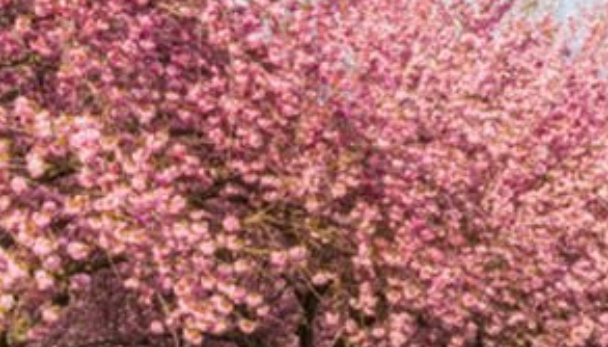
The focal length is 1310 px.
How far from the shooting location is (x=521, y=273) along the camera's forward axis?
2918 cm

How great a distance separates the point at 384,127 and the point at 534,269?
7.04 meters

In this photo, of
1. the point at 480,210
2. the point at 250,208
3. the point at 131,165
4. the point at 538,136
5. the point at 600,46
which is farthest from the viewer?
the point at 600,46

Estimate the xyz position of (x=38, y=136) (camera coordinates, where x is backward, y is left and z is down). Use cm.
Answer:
(-1764, 355, -51)

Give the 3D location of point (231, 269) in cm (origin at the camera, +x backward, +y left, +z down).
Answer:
(-1993, 109, 143)

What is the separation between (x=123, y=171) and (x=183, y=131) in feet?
10.3

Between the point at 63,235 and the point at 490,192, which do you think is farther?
the point at 490,192

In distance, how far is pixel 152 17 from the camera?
20682 millimetres

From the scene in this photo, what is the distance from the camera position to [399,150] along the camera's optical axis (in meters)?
23.6

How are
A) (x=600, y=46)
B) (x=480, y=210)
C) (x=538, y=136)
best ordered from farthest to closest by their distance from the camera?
(x=600, y=46)
(x=538, y=136)
(x=480, y=210)

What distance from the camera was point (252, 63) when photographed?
813 inches

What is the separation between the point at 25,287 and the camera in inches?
734

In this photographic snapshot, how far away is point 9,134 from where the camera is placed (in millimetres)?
19369

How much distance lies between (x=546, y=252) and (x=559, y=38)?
1146 cm

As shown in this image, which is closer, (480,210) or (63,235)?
(63,235)

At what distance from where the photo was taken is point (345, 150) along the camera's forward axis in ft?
74.7

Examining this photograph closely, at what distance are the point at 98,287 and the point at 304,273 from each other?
731 cm

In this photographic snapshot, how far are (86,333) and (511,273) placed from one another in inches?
476

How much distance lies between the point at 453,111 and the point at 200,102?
301 inches

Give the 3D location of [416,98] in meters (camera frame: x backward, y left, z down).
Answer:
(-24.61, -2.12, -1.41)

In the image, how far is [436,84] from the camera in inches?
1063

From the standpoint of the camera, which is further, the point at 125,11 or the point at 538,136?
the point at 538,136

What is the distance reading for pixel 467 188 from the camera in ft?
87.2
